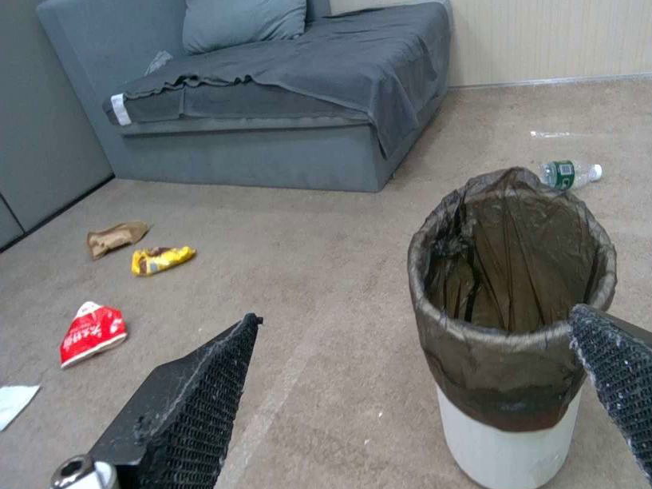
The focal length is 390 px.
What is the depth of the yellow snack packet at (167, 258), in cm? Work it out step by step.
Physical size ≈ 17.2 cm
Edges: (132, 263), (192, 256)
Size in pixels = √((192 - 132)² + (263 - 256)²) = 60 px
Depth = focal length · physical size / size in pixels = 390 · 17.2 / 60 = 111.8 cm
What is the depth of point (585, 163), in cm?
102.8
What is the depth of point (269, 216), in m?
1.158
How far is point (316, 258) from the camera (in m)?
0.947
